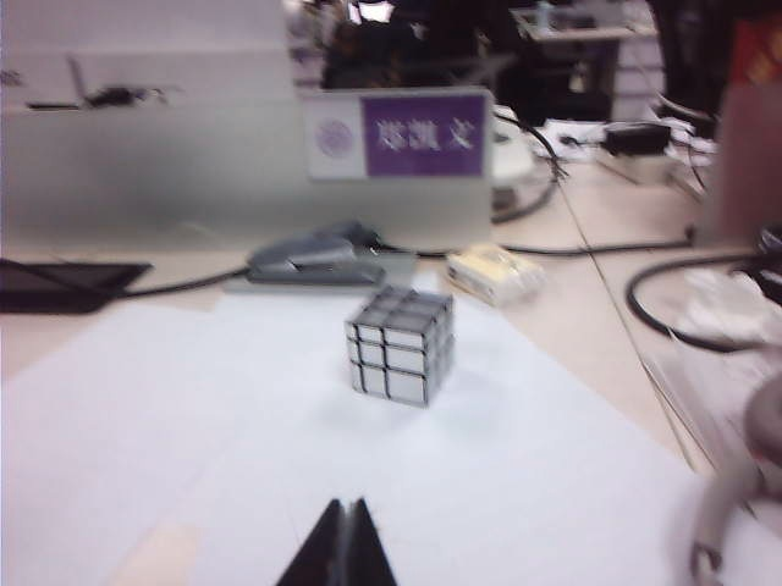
- 15 cm wide hole, the colour cube pass or not
Yes or no?
- Yes
